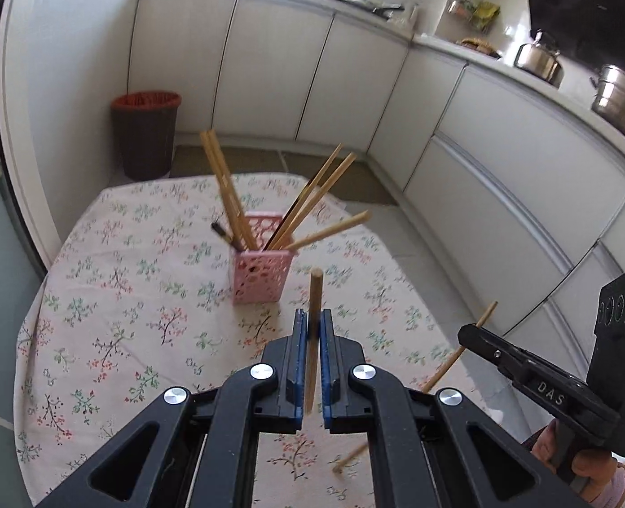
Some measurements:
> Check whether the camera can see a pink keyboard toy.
no
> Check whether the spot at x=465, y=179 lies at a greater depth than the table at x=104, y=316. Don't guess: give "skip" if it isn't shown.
yes
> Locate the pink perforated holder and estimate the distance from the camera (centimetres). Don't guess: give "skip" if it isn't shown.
x=260, y=276, 33cm
